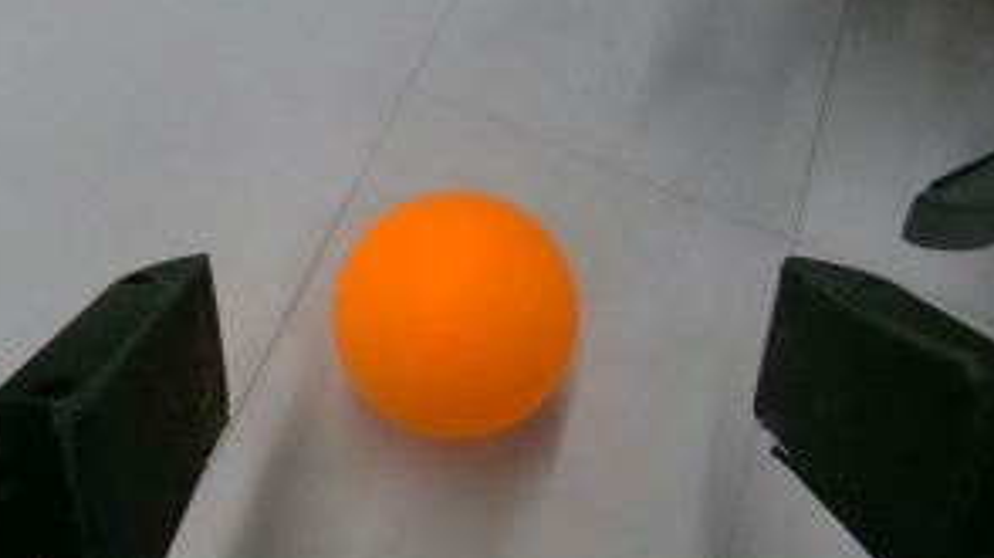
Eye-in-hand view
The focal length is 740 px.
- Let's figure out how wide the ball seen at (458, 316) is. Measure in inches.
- Roughly 1.5 inches.
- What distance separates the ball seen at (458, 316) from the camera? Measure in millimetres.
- The camera is 104 millimetres from the ball seen at (458, 316).
